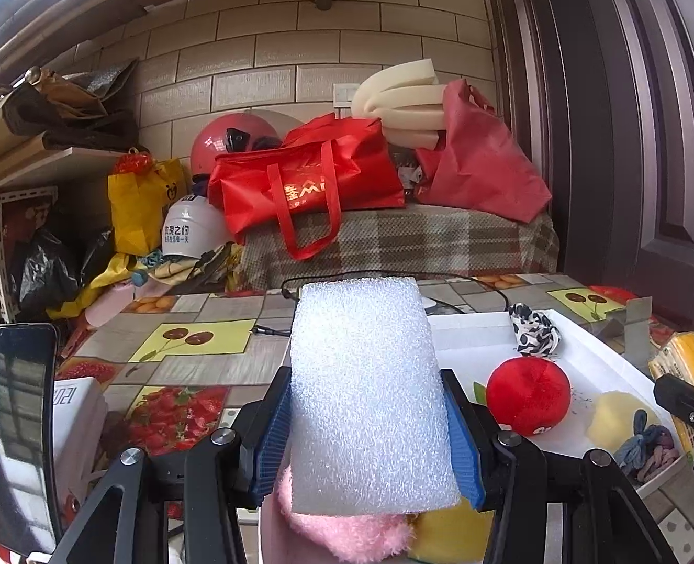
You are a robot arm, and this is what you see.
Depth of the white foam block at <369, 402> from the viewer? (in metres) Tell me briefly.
0.097 m or so.
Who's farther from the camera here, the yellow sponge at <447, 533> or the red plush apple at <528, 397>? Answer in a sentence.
It would be the red plush apple.
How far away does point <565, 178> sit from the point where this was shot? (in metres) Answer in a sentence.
It's roughly 0.628 m from the lens.
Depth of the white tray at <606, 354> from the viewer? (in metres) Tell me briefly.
Around 0.230 m.
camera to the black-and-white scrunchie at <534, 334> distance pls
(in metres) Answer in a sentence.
I'd say 0.277 m.
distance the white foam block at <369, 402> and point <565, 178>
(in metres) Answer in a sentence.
My estimate is 0.802 m.
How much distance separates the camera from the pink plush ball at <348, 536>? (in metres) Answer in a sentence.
It's roughly 0.110 m from the lens.
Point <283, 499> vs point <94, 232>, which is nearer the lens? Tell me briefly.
Point <283, 499>, it seems.
